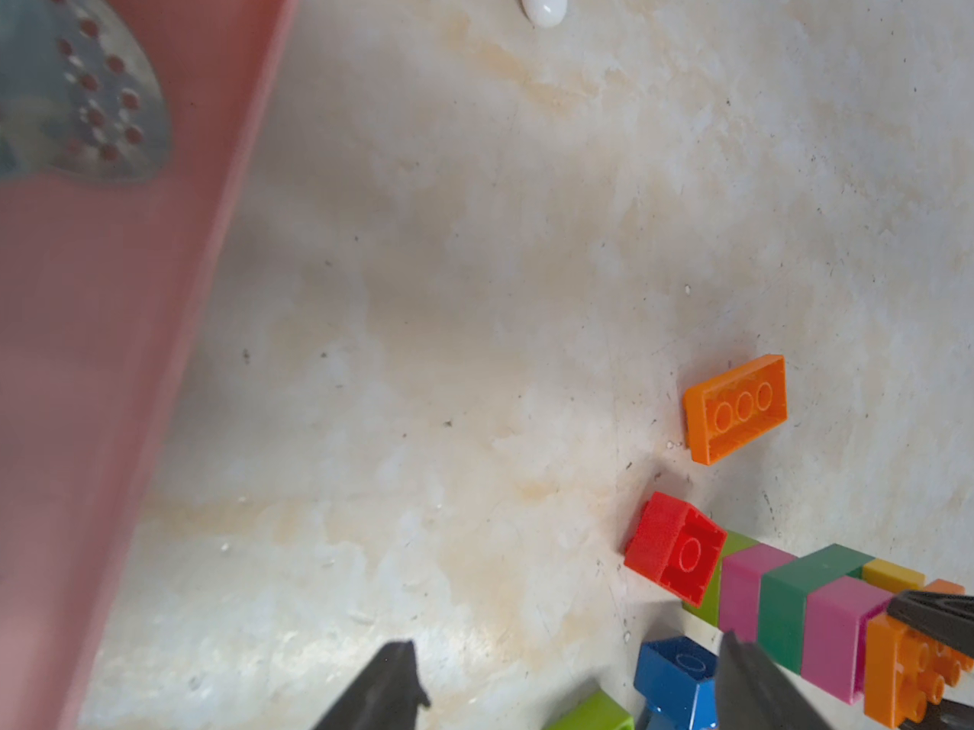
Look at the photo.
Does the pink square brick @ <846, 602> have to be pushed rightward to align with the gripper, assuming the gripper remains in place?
nope
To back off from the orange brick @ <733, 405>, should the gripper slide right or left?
left
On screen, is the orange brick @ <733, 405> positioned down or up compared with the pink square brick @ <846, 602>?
up
